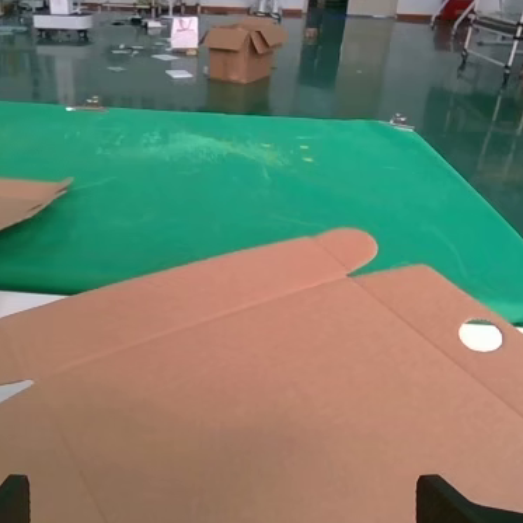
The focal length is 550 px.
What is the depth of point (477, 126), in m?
3.16
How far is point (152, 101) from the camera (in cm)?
328.3
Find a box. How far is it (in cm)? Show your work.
Pixel: (241, 48)
Edges: (210, 56), (282, 44)
Span in pixels = √((282 - 210)² + (56 - 44)²) = 73 px
Physical span ≈ 47.4 cm
Distance from the camera = focal length × physical span / span in pixels = 550 × 47.4 / 73 = 357.1 cm
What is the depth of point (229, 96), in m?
3.40
